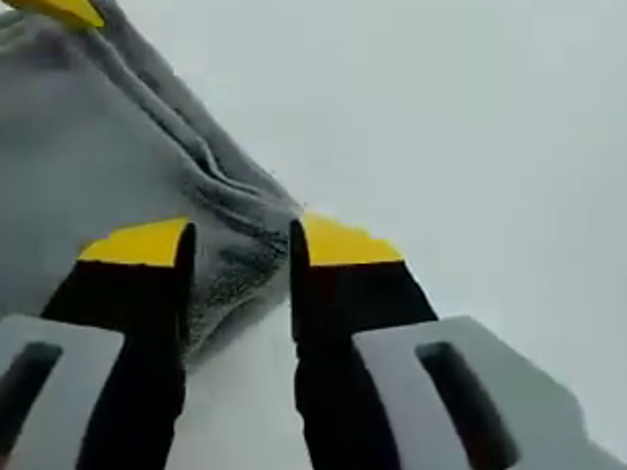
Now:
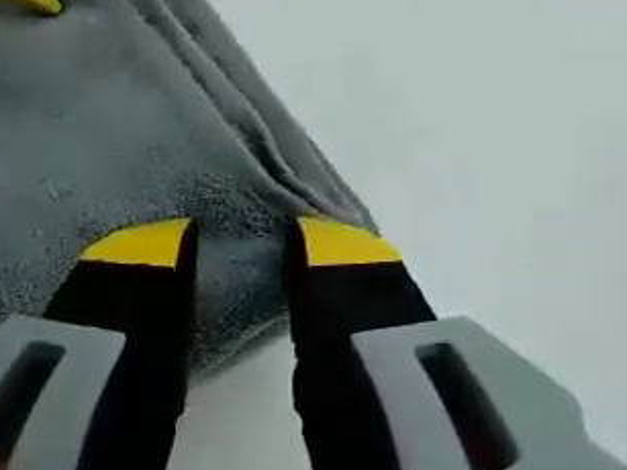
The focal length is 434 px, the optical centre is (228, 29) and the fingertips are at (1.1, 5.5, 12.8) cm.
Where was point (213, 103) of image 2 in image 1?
[182, 148]
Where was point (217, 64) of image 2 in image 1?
[178, 114]
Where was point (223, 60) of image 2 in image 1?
[183, 111]
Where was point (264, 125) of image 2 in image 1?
[226, 169]
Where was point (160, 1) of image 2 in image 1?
[121, 60]
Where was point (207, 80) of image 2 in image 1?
[172, 128]
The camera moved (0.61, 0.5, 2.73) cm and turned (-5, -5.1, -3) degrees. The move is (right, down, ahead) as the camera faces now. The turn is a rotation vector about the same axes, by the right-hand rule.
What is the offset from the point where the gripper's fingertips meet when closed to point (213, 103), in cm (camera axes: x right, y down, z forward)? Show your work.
Match in image 1: (182, 148)
Lens distortion: small
With the camera's turn undone = (182, 148) rotated by (5, 5.1, 3) degrees = (216, 106)
Parallax in x = 216 - 213 = 3 px, too small to triangulate
Depth by eye ≈ 14.9 cm
Right of the camera = (x - centre x) × depth / focal length = (213 - 228) × 14.9 / 434 = -0.5 cm
Down from the camera = (y - centre y) × depth / focal length = (103 - 29) × 14.9 / 434 = 2.5 cm
From the fingertips = (right, down, depth) - fingertips = (-0.5, 2.5, 14.9) - (1.1, 5.5, 12.8) = (-1.6, -3.0, 2.1) cm
Between the fingers? no
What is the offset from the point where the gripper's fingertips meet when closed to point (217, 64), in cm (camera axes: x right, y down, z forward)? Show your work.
Match in image 1: (178, 114)
Lens distortion: small
With the camera's turn undone = (178, 114) rotated by (5, 5.1, 3) degrees = (214, 73)
Parallax in y = 73 - 64 = 9 px, too small to triangulate
Depth by eye ≈ 16.6 cm
Right of the camera = (x - centre x) × depth / focal length = (217 - 228) × 16.6 / 434 = -0.4 cm
Down from the camera = (y - centre y) × depth / focal length = (64 - 29) × 16.6 / 434 = 1.3 cm
From the fingertips = (right, down, depth) - fingertips = (-0.4, 1.3, 16.6) - (1.1, 5.5, 12.8) = (-1.5, -4.2, 3.8) cm
Between the fingers? no
